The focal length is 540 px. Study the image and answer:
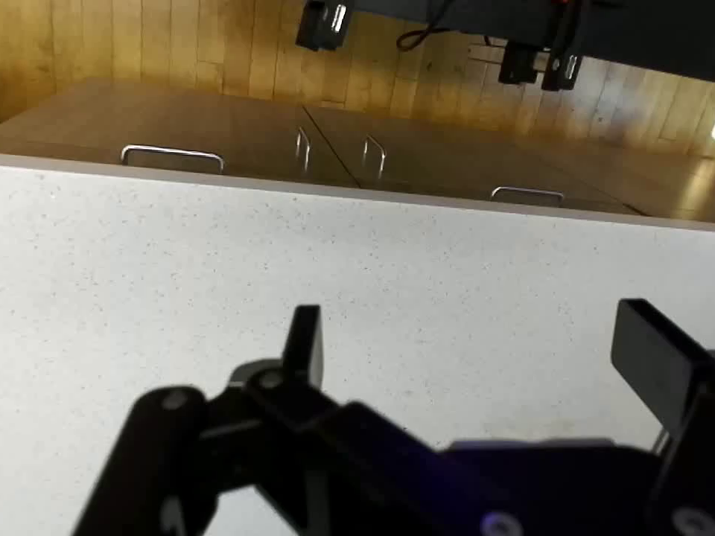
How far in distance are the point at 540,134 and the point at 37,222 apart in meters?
1.312

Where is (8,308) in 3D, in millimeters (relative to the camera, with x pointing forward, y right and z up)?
(497, -316, -37)

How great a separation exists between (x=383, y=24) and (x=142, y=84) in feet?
1.858

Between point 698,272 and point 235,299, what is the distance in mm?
555

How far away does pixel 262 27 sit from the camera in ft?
4.009

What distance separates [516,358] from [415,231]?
22.5 cm

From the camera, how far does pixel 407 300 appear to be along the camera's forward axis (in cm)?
58.7

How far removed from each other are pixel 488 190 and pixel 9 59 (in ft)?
3.443

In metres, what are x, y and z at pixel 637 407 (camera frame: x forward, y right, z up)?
(0.741, 0.383, -0.191)

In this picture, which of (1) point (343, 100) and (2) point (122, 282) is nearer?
(2) point (122, 282)

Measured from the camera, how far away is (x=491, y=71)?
54.03 inches

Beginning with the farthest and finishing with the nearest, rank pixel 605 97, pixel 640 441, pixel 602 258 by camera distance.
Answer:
1. pixel 605 97
2. pixel 640 441
3. pixel 602 258

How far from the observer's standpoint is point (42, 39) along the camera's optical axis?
114.4 cm

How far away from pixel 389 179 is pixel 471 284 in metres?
0.206

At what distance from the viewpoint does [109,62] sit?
1190 millimetres

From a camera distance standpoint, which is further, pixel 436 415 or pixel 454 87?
pixel 454 87

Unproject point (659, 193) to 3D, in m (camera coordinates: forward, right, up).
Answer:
(0.910, 0.510, 0.127)

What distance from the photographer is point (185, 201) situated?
488 millimetres

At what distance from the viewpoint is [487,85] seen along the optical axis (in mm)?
1387

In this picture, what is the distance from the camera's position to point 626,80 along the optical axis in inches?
57.59

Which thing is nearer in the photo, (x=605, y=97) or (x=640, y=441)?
(x=640, y=441)

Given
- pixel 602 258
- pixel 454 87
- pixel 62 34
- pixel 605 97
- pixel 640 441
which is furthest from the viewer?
pixel 605 97

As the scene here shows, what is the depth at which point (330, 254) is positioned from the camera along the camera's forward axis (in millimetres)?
543
